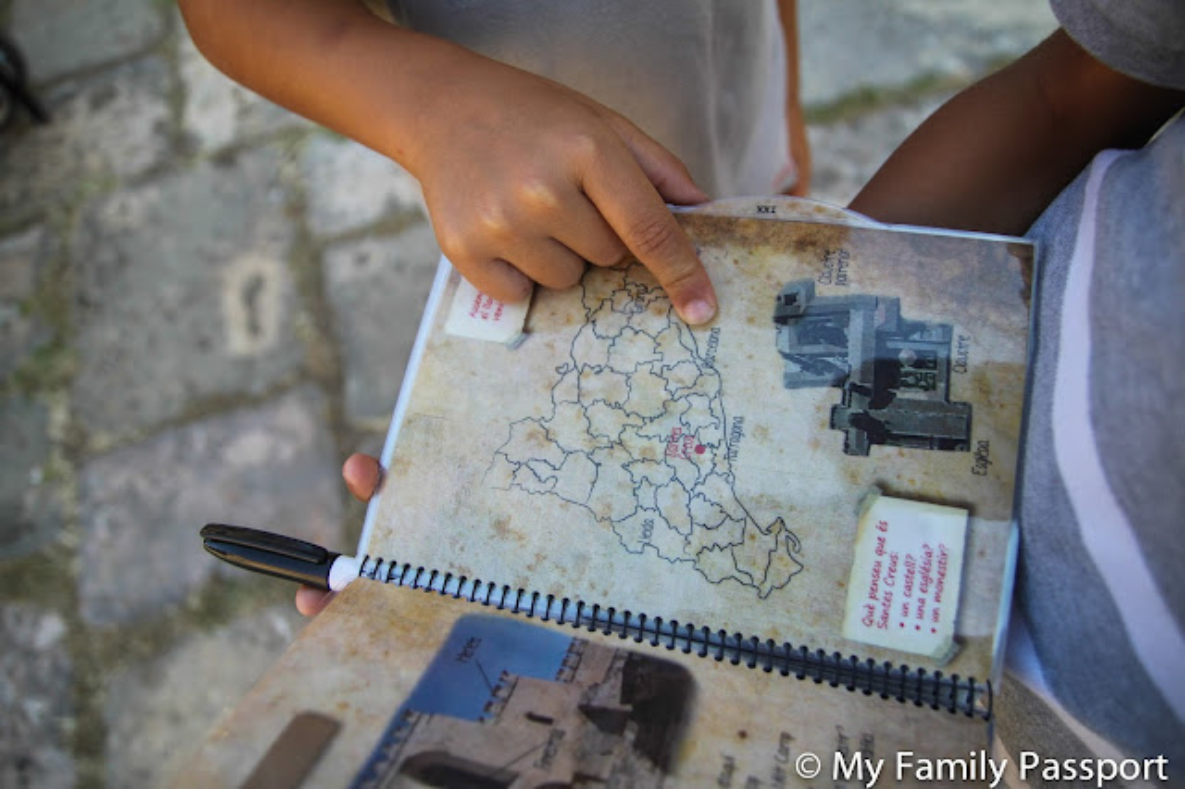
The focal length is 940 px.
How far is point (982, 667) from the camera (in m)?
0.282
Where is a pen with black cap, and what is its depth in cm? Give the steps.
Pixel: (280, 556)
Edge pixels: (202, 536), (356, 576)
Size in pixels = √((356 − 202)² + (576 − 536)²) = 159 px
Actual size ≈ 5.3 cm
Depth = focal length × actual size / size in pixels = 940 × 5.3 / 159 = 31.3 cm
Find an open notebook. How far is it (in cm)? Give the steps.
Pixel: (697, 504)
Edge pixels: (202, 754), (1024, 388)
Size in pixels = √((1024 − 202)² + (754 − 388)²) = 900 px
Actual size ≈ 29.6 cm
Depth = focal length × actual size / size in pixels = 940 × 29.6 / 900 = 30.9 cm
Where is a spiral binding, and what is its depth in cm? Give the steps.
Pixel: (708, 639)
Edge pixels: (363, 567), (991, 706)
Size in pixels = √((991 − 363)² + (706 − 567)²) = 643 px
Actual size ≈ 20.0 cm
Depth = focal length × actual size / size in pixels = 940 × 20.0 / 643 = 29.2 cm
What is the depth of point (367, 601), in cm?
30.4
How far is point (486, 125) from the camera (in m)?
0.316
